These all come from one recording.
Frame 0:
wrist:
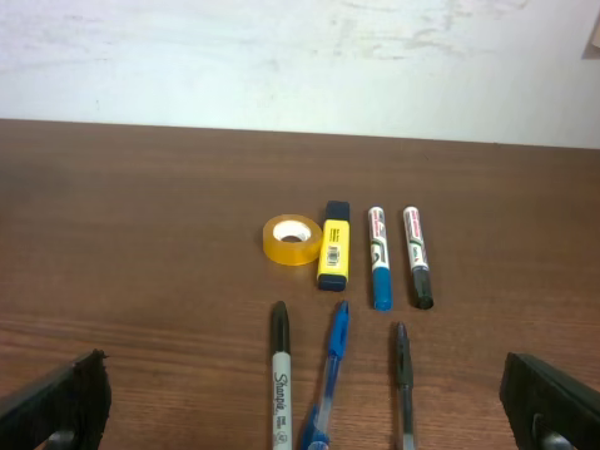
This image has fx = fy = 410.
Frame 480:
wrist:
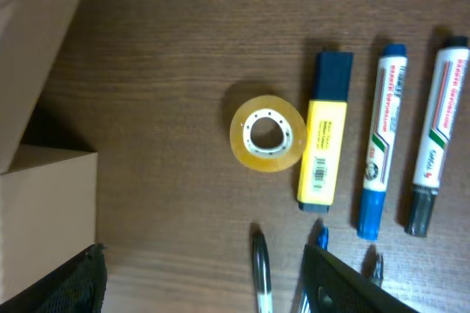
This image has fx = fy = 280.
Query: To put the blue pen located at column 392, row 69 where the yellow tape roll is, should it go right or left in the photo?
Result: Left.
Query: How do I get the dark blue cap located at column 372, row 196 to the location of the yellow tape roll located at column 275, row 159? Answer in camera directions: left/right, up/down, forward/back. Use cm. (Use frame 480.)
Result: Left by 7.1 cm, up by 2.7 cm, forward by 0.3 cm.
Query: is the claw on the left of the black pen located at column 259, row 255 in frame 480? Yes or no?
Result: Yes.
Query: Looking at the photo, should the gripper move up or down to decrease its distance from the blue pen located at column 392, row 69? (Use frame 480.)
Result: Up.
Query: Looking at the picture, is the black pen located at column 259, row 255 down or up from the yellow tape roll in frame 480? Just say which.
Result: Down.
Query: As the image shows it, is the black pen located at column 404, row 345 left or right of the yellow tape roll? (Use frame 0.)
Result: Right.
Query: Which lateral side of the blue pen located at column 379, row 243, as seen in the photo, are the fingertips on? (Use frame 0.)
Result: Left.
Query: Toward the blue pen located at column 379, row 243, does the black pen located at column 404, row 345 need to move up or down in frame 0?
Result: Up.
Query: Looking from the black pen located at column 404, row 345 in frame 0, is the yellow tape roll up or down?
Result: Up.
